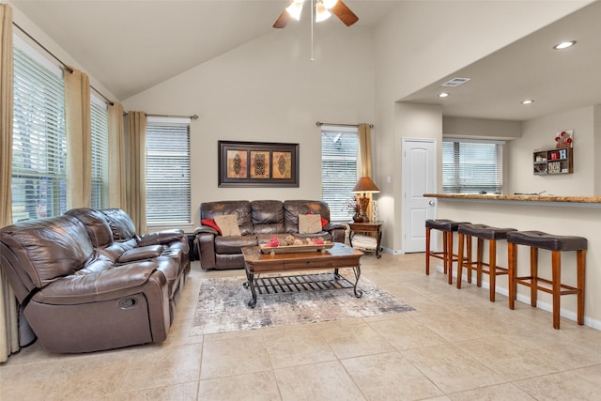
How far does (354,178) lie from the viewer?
20.3ft

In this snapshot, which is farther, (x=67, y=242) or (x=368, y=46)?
(x=368, y=46)

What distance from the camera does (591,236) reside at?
2553mm

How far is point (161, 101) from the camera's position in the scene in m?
5.28

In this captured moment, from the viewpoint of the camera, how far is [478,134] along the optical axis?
6.61 meters

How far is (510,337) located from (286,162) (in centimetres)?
425

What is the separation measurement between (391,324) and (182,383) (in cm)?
166

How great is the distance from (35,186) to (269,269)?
2232 mm

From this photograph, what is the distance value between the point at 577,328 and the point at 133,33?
517 centimetres

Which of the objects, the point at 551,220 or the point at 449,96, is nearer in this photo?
the point at 551,220

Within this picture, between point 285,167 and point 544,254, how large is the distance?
13.1 feet

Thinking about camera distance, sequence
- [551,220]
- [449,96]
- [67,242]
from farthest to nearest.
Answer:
[449,96] > [551,220] > [67,242]

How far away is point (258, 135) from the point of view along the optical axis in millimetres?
5664

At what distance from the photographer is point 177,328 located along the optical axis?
2.59 metres

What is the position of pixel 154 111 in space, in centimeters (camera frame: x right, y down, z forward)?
(-247, -151, 524)

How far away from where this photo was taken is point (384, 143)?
18.9ft

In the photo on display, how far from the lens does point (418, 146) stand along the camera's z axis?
218 inches

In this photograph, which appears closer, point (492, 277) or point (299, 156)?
point (492, 277)

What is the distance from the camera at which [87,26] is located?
9.98 ft

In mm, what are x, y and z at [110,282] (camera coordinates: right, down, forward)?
(-1275, 548, 2082)

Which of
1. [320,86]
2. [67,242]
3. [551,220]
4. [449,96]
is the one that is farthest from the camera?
[320,86]

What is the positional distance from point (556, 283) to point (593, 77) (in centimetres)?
358

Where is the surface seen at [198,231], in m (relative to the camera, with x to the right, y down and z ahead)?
(-1.49, 0.45, 4.55)
